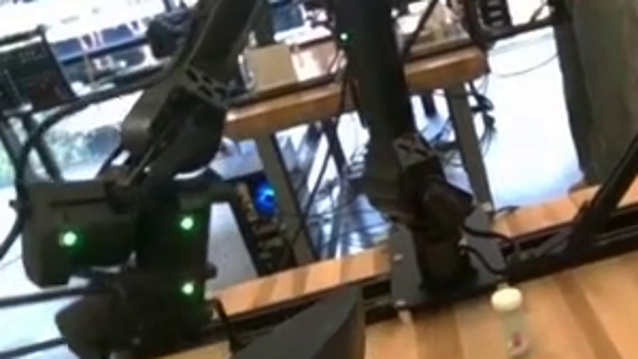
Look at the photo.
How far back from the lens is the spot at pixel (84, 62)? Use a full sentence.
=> Along the camera's viewing axis, the spot at pixel (84, 62) is 4.14 meters out.
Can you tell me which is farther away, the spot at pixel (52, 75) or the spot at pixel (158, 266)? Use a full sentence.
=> Between the spot at pixel (52, 75) and the spot at pixel (158, 266), the greater distance from the camera belongs to the spot at pixel (52, 75).
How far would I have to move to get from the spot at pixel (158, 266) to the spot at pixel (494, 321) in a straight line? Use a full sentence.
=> The direct distance between the spot at pixel (158, 266) and the spot at pixel (494, 321) works out to 0.32 meters.
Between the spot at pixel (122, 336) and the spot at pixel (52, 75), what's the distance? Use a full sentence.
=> Measured point to point, the spot at pixel (122, 336) and the spot at pixel (52, 75) are 3.71 meters apart.
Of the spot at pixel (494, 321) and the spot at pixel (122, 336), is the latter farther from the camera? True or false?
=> False
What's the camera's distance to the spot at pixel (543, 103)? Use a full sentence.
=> In this image, the depth of the spot at pixel (543, 103) is roughly 3.70 meters.
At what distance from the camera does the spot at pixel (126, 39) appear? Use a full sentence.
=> The spot at pixel (126, 39) appears at a camera distance of 4.08 meters.
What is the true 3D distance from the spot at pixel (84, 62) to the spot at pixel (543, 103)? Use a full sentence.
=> The straight-line distance between the spot at pixel (84, 62) and the spot at pixel (543, 103) is 2.57 meters.
